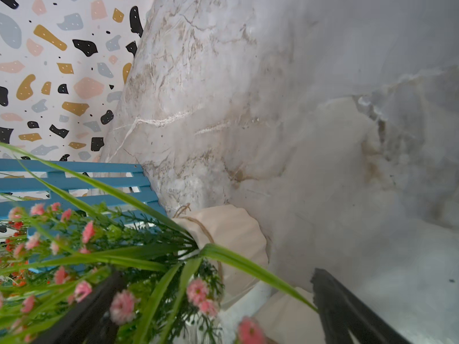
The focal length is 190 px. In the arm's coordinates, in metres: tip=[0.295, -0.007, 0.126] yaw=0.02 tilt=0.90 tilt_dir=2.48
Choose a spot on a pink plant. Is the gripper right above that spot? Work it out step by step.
Pink plant: at (121, 310)
Where the gripper would land: (307, 236)
Error right in the image: about -0.027 m
Error up in the image: about -0.009 m
Image right, in the arm's axes = (cos(yaw), sin(yaw)) = (cos(0.02), sin(0.02)) = (1.000, 0.020)
Image up, in the arm's axes = (-sin(yaw), cos(yaw)) = (-0.020, 1.000)
Move = error right * image right + error up * image up = -0.027 * (1.000, 0.020) + (-0.009) * (-0.020, 1.000) = (-0.027, -0.010) m
Target = tip + move = (0.295, -0.007) + (-0.027, -0.010) = (0.268, -0.017) m
Length of the move = sqrt((-0.027)^2 + (-0.010)^2) = 0.029 m
Lined up (within 0.02 m)? 0.029 >= 0.02, so no
